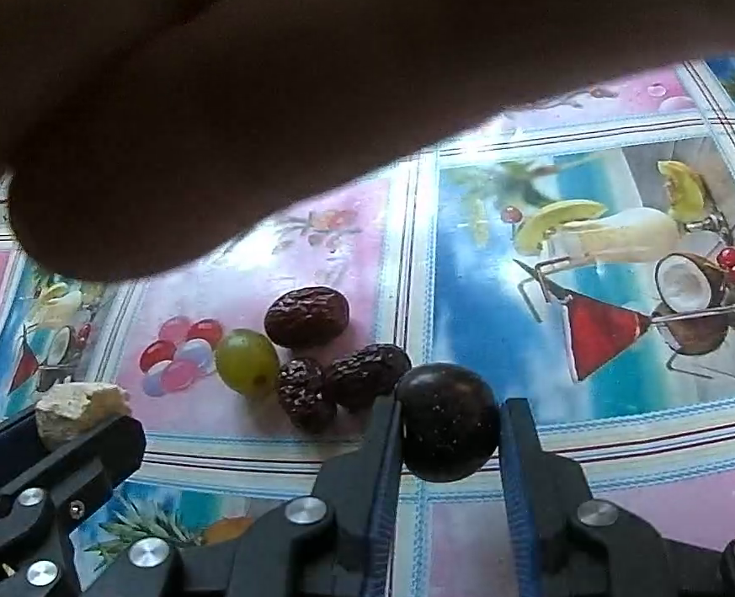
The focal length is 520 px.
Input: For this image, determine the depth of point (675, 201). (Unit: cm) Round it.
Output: 16
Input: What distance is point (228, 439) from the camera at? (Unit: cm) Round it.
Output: 17
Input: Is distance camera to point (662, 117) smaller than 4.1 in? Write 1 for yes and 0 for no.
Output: 0
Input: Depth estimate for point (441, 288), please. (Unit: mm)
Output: 178
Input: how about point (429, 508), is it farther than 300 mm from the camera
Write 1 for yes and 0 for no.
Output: 0
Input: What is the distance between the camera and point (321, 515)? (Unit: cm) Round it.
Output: 8
